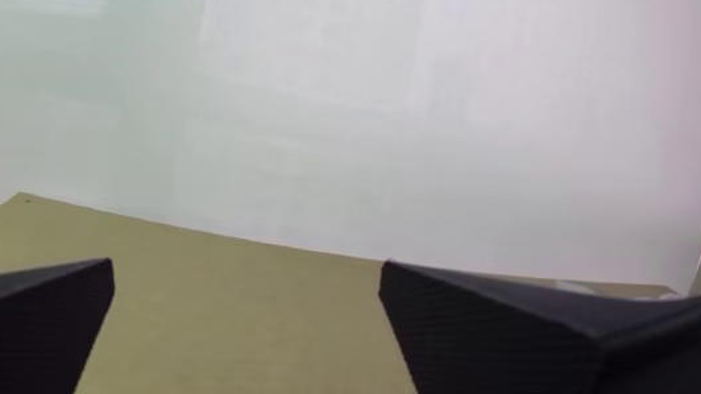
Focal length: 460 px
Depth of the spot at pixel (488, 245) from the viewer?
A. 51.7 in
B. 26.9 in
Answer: B. 26.9 in
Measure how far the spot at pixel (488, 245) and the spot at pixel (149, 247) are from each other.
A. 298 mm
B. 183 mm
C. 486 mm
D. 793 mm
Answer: C. 486 mm
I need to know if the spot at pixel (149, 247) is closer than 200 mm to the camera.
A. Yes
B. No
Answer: B. No
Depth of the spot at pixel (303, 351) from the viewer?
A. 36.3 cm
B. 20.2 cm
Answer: A. 36.3 cm
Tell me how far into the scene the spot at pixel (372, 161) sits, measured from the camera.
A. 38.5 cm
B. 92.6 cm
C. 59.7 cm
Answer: C. 59.7 cm
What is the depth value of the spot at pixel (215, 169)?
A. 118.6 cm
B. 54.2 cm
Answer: B. 54.2 cm
